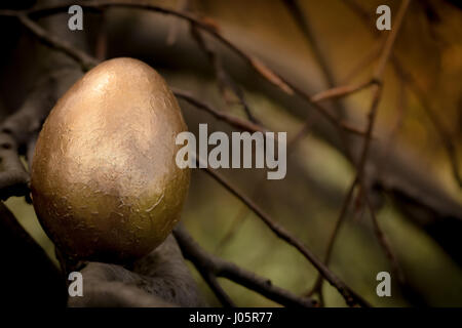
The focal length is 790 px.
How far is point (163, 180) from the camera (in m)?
0.231
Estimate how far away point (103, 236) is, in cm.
22.6
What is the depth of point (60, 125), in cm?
23.1
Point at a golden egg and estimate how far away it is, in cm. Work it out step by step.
Position in the image: (111, 165)
Edge pixels: (94, 259), (127, 58)
Size in pixels = sqrt((127 - 94)^2 + (259 - 58)^2) = 204 px
Real size ≈ 5.9 cm
Distance from the camera = focal length * real size / size in pixels = 790 * 5.9 / 204 = 22.8 cm
